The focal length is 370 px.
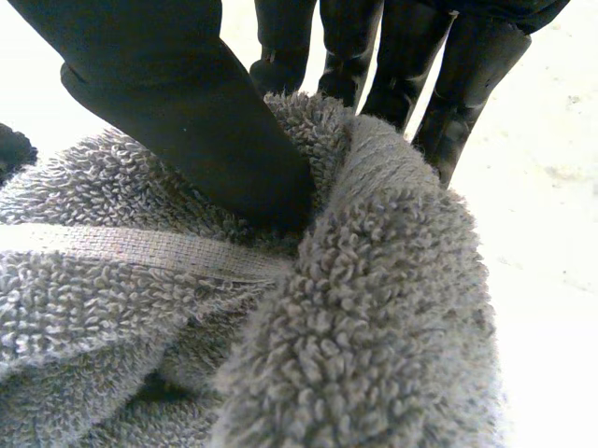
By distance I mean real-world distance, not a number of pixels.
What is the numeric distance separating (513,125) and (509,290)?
0.250 metres

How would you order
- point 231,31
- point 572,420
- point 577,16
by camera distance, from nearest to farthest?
point 572,420
point 577,16
point 231,31

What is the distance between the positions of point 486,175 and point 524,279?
0.173 meters

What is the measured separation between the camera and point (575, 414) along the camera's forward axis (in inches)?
14.23

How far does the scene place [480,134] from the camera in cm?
58.0

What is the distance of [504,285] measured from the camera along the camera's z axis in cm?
53.5

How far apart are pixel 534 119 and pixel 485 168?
0.096m

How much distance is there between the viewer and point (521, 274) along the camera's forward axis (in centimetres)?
57.6

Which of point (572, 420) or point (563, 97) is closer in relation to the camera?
point (572, 420)

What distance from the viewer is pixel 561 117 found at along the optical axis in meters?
0.531

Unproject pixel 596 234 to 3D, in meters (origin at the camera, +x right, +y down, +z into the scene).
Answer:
(0.449, 0.021, 0.544)

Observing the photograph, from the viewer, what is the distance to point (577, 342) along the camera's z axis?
1.472ft

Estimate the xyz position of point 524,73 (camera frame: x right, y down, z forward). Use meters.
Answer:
(0.338, -0.218, 0.538)

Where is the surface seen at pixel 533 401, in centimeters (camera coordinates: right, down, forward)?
(23.6, 18.0, 36.3)

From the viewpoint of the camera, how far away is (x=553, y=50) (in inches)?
20.38

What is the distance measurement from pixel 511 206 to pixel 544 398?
30.8 centimetres

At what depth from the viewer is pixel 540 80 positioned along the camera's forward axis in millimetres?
532

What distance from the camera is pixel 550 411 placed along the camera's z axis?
1.177ft

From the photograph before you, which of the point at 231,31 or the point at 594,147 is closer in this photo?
the point at 594,147

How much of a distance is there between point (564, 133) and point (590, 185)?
0.276ft

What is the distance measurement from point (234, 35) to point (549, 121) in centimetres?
57.1

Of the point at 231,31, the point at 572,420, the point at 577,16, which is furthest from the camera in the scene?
the point at 231,31

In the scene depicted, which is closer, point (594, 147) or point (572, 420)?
point (572, 420)
